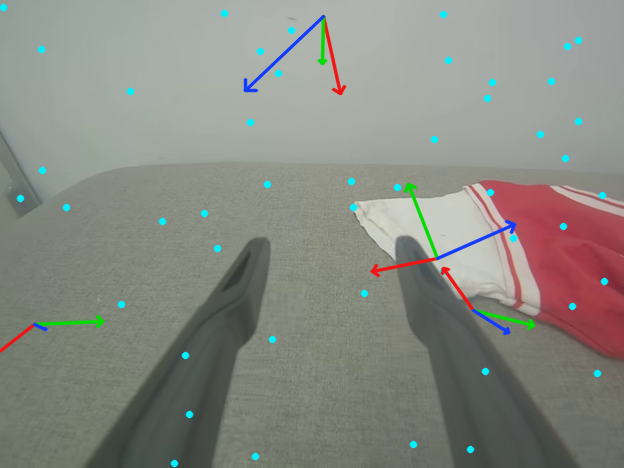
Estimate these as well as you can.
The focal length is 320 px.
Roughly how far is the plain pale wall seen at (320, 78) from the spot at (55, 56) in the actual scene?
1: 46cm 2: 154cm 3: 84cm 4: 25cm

1

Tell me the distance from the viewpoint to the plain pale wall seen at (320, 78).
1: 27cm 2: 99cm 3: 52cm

3

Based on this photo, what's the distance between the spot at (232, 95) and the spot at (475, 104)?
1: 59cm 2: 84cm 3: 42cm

3

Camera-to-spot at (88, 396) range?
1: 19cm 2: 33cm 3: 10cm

1

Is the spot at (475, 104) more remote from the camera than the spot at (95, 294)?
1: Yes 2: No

1

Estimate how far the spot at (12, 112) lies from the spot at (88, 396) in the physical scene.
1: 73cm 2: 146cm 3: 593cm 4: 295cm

1

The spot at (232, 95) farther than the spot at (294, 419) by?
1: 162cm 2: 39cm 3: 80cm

2

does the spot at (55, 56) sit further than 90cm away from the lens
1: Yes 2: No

2

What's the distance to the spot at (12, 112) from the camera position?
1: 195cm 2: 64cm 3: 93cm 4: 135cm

2

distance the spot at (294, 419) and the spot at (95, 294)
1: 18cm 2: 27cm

1

